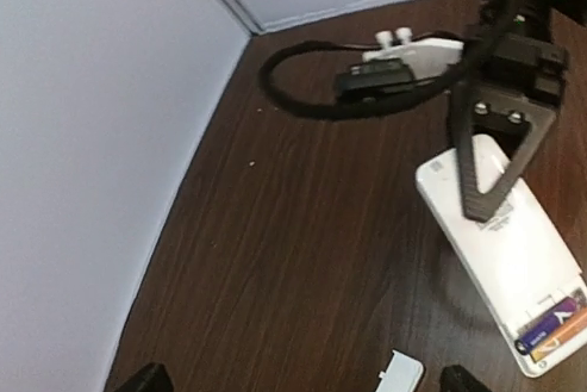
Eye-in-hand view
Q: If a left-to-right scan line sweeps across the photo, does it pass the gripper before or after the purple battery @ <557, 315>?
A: Before.
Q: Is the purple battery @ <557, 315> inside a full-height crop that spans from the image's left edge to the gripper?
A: No.
